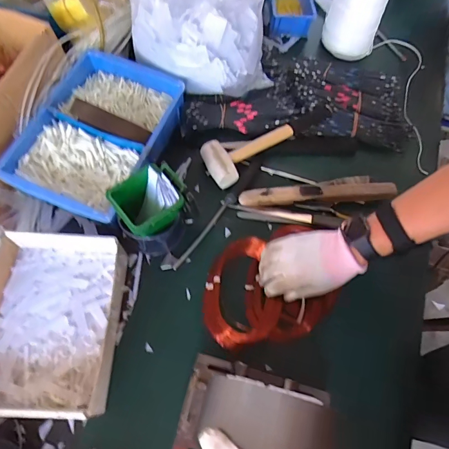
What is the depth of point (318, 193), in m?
0.65
